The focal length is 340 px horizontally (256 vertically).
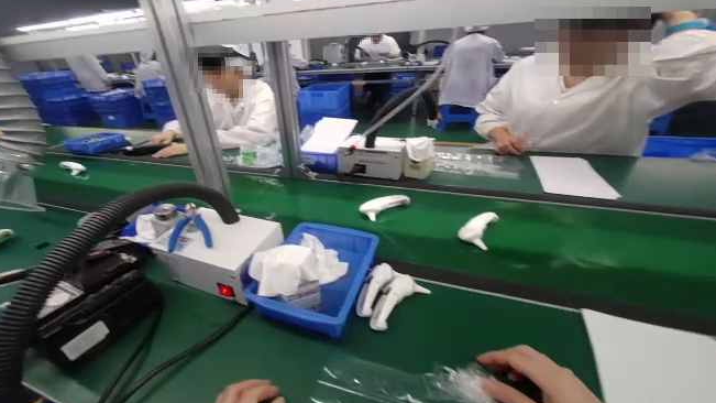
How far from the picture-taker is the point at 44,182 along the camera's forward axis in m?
0.939

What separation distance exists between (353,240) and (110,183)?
3.021ft

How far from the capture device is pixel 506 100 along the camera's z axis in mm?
1184

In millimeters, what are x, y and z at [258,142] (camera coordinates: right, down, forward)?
(-318, -246, 1026)

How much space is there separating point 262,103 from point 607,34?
1.002m

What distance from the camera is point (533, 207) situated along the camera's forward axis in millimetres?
1227

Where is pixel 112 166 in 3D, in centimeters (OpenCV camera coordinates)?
(-84.0, -15.5, 101.5)

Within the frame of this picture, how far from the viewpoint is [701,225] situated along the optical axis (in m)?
0.958

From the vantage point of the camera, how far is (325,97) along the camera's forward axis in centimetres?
323.4

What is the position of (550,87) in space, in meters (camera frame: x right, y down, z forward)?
(0.514, -0.424, 1.048)

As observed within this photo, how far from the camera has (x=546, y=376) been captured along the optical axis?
0.392m

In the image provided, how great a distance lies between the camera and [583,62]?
0.951 meters

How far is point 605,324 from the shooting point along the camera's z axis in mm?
523

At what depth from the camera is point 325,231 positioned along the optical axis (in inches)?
23.66
